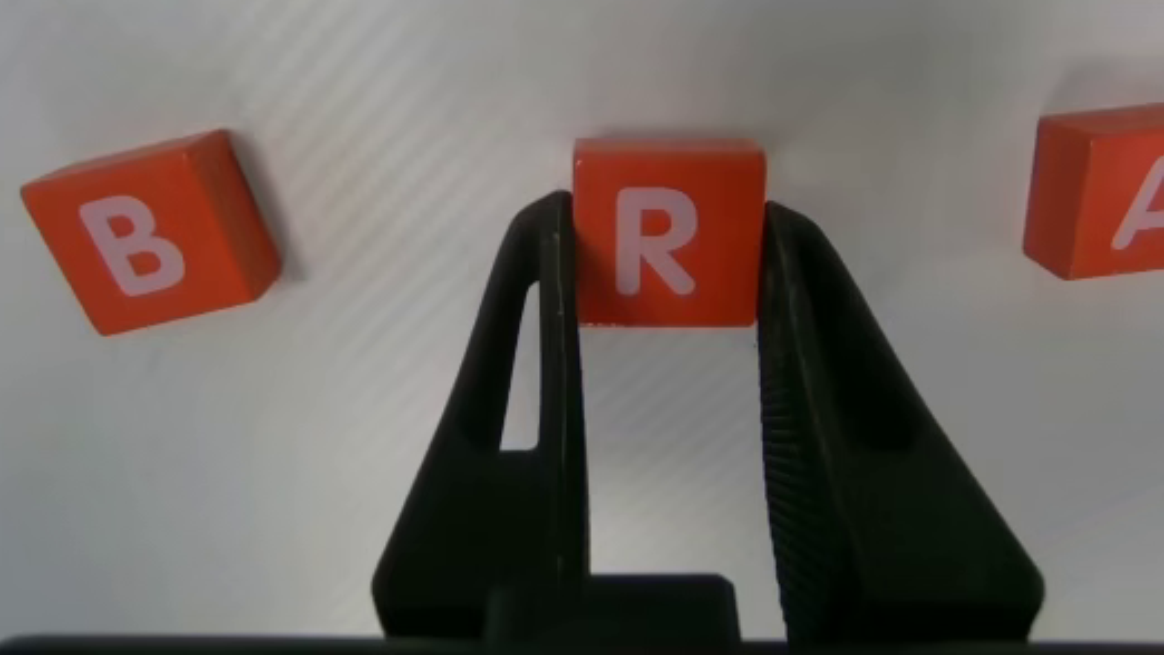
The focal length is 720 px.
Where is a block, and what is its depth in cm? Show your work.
Location: (148, 219)
Endpoints: (132, 150), (173, 318)
Size in the image = √((173 - 132)² + (318 - 150)²) = 173 px
Actual size ≈ 3.0 cm
Distance = focal length · actual size / size in the image = 720 · 3.0 / 173 = 12.5 cm
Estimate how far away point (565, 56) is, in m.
0.129
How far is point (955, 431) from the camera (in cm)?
16.5
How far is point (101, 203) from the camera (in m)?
0.119
